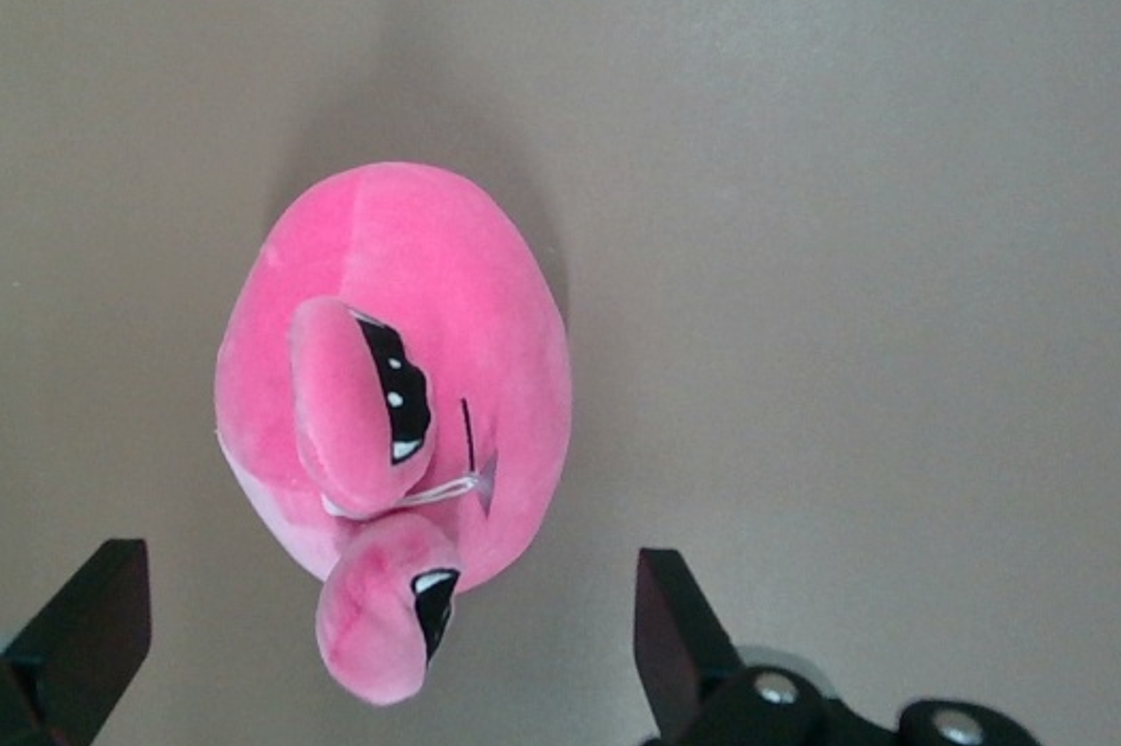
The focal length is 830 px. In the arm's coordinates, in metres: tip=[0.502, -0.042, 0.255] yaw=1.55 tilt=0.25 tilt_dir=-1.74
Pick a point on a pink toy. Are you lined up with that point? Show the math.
Pink toy: at (391, 427)
Where the gripper would land: (514, 432)
Gap right in the picture ≈ -0.023 m
Gap up in the picture ≈ 0.018 m
Picture right, in the arm's axes = (cos(yaw), sin(yaw)) = (cos(1.55), sin(1.55)) = (0.021, 1.000)
Picture up, in the arm's axes = (-sin(yaw), cos(yaw)) = (-1.000, 0.021)
Move = gap right × picture right + gap up × picture up = -0.023 × (0.021, 1.000) + 0.018 × (-1.000, 0.021) = (-0.018, -0.023) m
New position = tip + move = (0.502, -0.042) + (-0.018, -0.023) = (0.484, -0.065) m
Distance to move = √((-0.018)² + (-0.023)²) = 0.029 m
Lined up (within 0.02 m)? 0.029 ≥ 0.02, so no
